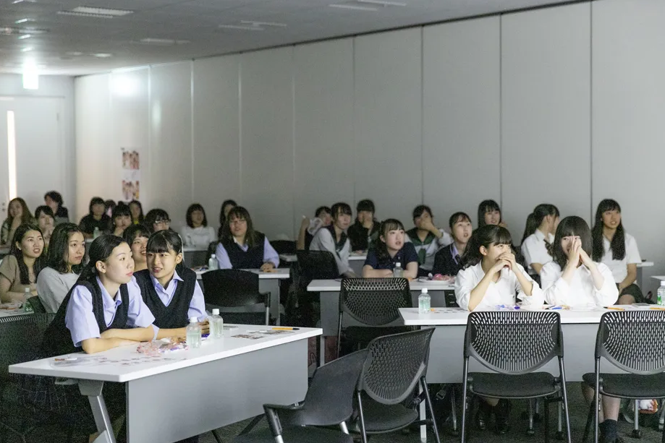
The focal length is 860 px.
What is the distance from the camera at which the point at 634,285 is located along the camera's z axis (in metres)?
7.75

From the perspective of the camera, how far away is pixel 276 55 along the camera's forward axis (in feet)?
42.1

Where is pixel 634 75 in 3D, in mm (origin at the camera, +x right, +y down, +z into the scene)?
(3205, -1549, 9114)

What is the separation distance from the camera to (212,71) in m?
13.8

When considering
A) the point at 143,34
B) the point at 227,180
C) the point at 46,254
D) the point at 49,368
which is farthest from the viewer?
the point at 227,180

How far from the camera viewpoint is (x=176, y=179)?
14.7 m

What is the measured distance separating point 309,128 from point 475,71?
9.52 feet

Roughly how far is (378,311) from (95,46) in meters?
8.03

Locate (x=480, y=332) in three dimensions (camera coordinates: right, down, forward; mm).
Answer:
(822, 617, 4793)

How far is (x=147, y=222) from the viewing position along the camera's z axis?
378 inches

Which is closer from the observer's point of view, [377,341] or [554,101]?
[377,341]

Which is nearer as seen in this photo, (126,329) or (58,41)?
(126,329)

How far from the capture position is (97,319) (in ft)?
14.5

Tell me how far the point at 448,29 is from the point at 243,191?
442 cm

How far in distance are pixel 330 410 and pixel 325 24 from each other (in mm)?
7908

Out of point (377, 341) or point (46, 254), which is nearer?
point (377, 341)

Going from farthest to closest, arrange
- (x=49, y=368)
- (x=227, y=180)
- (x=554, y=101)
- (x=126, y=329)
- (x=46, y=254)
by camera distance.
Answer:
1. (x=227, y=180)
2. (x=554, y=101)
3. (x=46, y=254)
4. (x=126, y=329)
5. (x=49, y=368)

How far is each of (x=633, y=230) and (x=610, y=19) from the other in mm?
2279

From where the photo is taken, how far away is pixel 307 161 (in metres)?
12.5

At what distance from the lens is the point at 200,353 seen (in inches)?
165

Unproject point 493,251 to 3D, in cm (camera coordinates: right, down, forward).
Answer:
(106, 20, 563)

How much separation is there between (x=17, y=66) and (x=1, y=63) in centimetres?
54

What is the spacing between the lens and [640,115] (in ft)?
29.9
